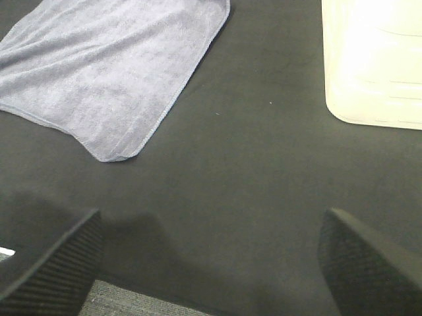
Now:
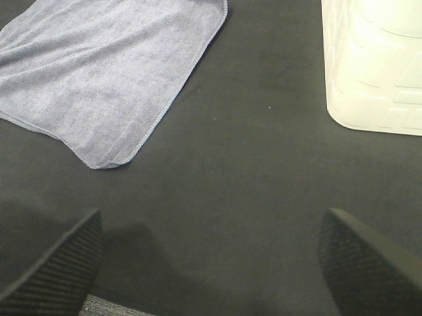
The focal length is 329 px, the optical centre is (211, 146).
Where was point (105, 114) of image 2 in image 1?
[113, 109]
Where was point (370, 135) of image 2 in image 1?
[367, 129]
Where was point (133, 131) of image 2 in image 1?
[140, 126]
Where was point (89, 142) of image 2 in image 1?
[98, 136]
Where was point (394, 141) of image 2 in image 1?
[391, 134]
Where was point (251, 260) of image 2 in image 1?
[253, 247]
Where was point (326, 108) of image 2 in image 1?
[325, 103]
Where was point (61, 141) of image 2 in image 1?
[72, 135]
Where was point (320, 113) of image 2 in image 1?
[319, 108]
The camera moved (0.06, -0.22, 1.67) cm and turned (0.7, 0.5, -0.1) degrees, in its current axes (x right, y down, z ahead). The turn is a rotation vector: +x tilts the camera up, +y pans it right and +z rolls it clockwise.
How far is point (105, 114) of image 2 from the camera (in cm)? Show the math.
Same point in image 1: (113, 109)
Lens distortion: small
Without the rotation = (113, 109) rotated by (-0.7, -0.5, 0.1) degrees = (110, 113)
Disparity in x = 110 - 105 = 5 px, too small to triangulate
Depth by eye ≈ 41.3 cm
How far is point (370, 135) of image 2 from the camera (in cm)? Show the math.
Same point in image 1: (367, 129)
Lens distortion: small
Without the rotation = (367, 129) rotated by (-0.7, -0.5, 0.1) degrees = (363, 133)
Disparity in x = 363 - 370 = -7 px, too small to triangulate
Depth by eye ≈ 38.1 cm
